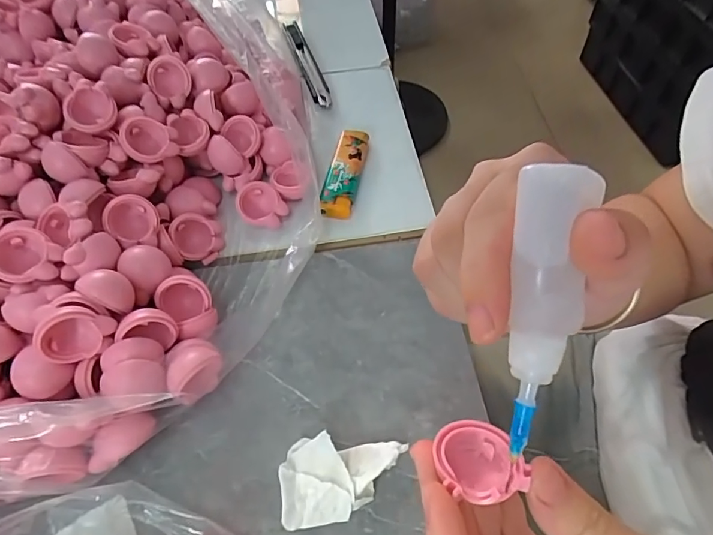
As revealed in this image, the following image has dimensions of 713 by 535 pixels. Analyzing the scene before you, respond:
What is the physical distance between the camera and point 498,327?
13.8cm

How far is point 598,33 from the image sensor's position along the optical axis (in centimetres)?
161.0

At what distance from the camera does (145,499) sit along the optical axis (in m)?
0.22

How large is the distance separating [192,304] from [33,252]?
0.09 meters

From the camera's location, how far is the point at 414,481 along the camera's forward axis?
23.0 cm

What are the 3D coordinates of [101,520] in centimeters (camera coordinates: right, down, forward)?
(-11.9, 11.8, 21.8)

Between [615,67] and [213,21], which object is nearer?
[213,21]

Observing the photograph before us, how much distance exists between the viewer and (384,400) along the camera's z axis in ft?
0.83

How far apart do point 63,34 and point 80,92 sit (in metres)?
0.13

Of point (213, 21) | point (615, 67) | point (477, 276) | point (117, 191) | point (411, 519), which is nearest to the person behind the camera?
point (477, 276)

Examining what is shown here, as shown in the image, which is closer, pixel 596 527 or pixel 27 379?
pixel 596 527

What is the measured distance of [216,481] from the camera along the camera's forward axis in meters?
0.23

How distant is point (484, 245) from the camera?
14.4 centimetres

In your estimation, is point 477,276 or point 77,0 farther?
point 77,0

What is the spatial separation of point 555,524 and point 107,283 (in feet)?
0.73

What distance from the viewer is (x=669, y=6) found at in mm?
1314

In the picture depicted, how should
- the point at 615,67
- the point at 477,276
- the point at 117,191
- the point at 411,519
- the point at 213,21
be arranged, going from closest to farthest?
the point at 477,276, the point at 411,519, the point at 117,191, the point at 213,21, the point at 615,67

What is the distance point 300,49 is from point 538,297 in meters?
0.37

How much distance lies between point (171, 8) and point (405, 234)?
0.28 metres

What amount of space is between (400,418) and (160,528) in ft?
0.41

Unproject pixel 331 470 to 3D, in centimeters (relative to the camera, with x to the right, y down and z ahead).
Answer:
(-1.2, 9.6, 22.3)

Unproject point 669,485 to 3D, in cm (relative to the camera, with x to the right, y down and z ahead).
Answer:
(20.3, 14.2, 30.9)

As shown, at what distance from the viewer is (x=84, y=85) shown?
0.28 metres
